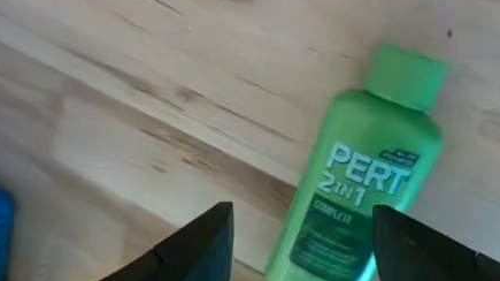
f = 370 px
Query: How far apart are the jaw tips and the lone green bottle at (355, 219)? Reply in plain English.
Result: About 1.9 centimeters straight-line.
